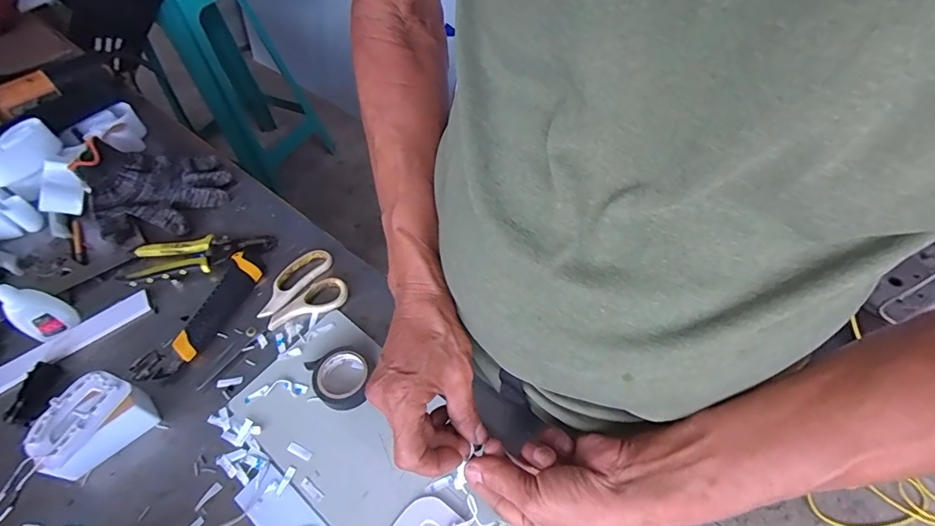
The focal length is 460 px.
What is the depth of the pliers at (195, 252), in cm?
56.4
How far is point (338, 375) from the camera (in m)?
0.438
